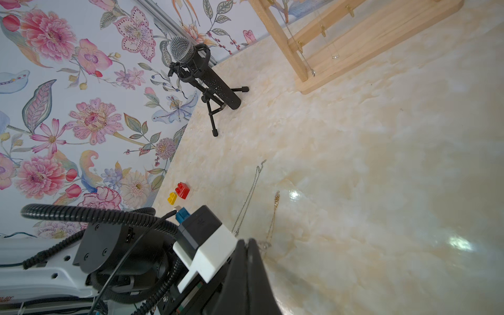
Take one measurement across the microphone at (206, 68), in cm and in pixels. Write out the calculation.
Real span ≈ 21.3 cm
Opposite edges: (173, 37), (237, 96)
Span in pixels = √((237 − 173)² + (96 − 37)²) = 87 px
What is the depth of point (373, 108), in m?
0.271
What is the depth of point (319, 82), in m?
0.348
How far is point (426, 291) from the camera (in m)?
0.173
